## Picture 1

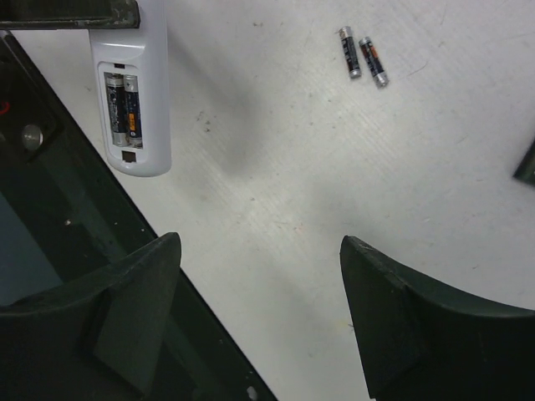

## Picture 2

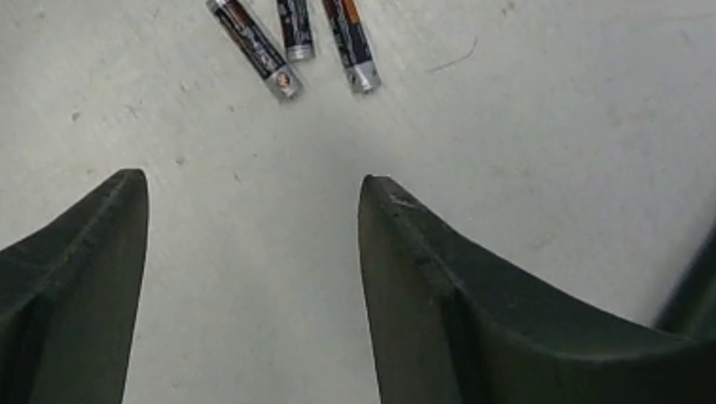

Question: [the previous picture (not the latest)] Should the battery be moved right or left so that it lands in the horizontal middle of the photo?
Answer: left

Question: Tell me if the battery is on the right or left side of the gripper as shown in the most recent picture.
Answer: left

